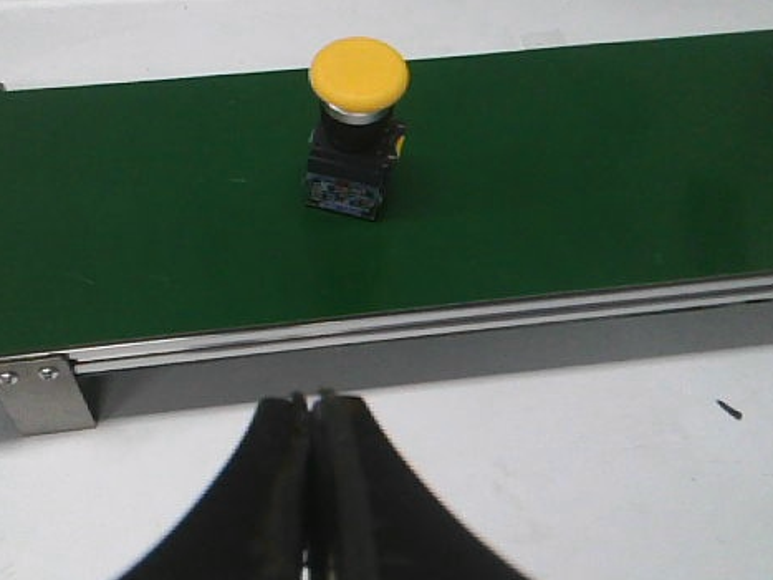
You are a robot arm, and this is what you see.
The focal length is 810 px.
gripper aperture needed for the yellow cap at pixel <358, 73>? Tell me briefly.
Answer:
The breadth of the yellow cap at pixel <358, 73> is about 0.036 meters.
